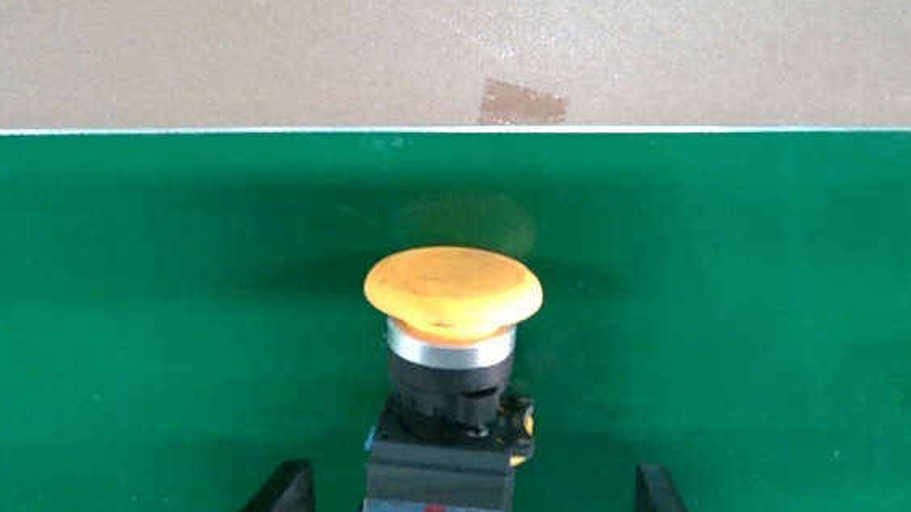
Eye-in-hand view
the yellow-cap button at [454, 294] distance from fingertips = 6 cm.
